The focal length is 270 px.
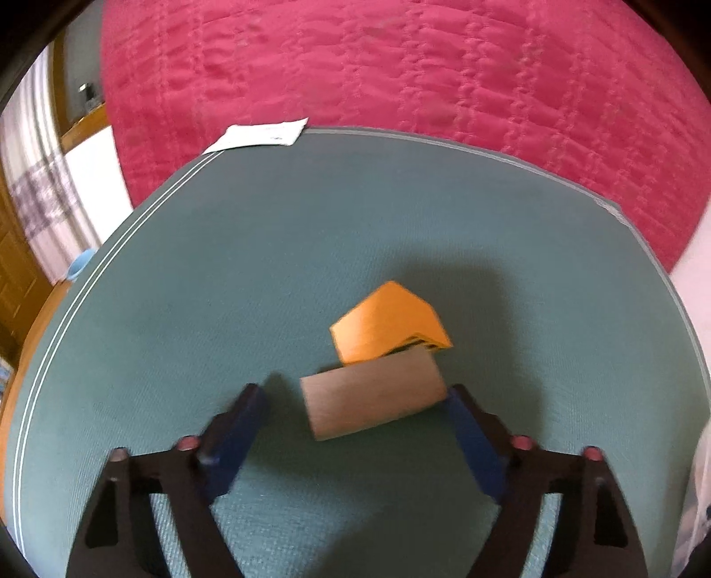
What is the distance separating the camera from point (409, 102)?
1.157 ft

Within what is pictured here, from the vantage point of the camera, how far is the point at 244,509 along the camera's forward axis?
0.087 m

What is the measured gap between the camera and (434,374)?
0.369 feet

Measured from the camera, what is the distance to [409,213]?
8.53 inches

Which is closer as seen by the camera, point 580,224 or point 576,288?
point 576,288

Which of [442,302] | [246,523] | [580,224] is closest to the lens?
[246,523]

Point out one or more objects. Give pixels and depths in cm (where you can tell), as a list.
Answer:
- red quilted cover (400, 66)
- green mat (221, 289): 15.9 cm
- pale wooden block (373, 402): 10.7 cm
- white paper (262, 133): 34.2 cm
- orange block (386, 320): 12.5 cm

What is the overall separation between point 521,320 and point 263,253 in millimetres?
180

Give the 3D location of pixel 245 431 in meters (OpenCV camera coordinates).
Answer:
(-0.041, 0.043, 0.086)

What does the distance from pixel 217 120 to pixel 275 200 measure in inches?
14.77

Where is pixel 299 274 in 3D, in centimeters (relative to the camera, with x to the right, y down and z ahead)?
(-3.7, -2.4, 16.8)

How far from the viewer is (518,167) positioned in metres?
0.332

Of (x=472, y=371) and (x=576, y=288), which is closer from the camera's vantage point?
(x=472, y=371)

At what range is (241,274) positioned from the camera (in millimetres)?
167

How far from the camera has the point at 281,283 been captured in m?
0.164

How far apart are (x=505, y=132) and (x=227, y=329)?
520 mm

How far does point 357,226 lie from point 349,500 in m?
0.180

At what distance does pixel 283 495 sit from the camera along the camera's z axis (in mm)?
93
